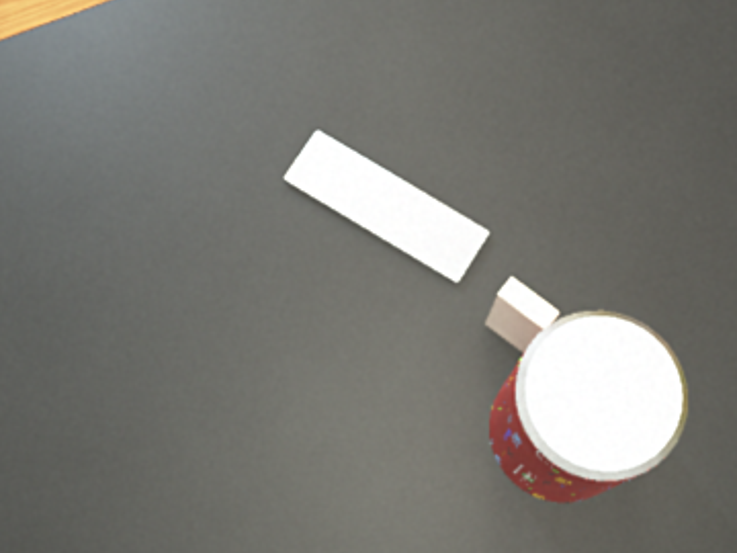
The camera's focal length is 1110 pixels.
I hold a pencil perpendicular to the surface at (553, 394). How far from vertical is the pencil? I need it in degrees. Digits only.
0
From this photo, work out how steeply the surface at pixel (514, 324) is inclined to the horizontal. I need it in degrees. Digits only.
90
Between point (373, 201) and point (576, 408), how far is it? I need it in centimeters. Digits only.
18.9
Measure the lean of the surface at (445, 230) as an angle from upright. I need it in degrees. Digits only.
90
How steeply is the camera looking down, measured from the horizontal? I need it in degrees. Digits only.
73
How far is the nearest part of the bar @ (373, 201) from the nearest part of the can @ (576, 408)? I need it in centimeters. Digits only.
5.8
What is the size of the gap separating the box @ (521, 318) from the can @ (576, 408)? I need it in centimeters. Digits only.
0.5
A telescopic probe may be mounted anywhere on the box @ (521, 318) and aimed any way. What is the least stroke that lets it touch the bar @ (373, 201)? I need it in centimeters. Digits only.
2.5
